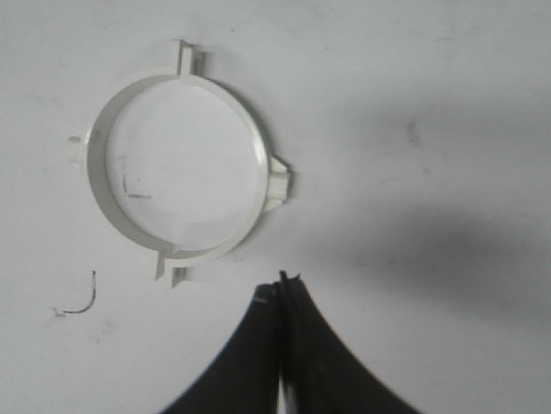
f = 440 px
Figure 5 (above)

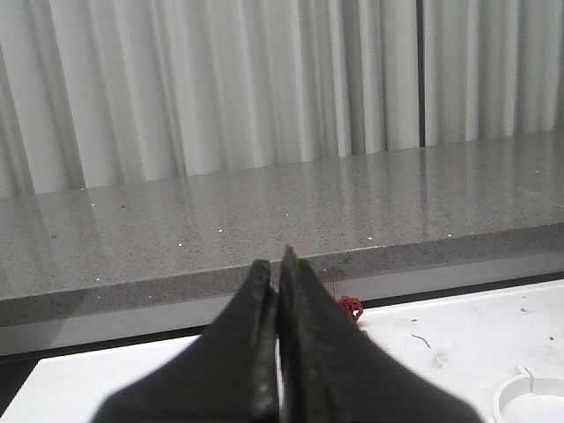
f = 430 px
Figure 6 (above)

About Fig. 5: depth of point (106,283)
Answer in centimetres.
About 31.1 cm.

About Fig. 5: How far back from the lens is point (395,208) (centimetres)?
About 27.0 cm.

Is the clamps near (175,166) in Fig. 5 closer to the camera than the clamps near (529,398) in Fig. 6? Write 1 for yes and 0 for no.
1

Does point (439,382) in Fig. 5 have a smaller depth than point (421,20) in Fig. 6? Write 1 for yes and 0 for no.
1

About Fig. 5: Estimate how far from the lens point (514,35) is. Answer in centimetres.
About 24.4 cm.

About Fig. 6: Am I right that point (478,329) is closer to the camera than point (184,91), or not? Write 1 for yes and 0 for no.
1

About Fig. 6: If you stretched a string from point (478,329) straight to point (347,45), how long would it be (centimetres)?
About 85.3 cm.

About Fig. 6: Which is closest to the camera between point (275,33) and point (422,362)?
Point (422,362).

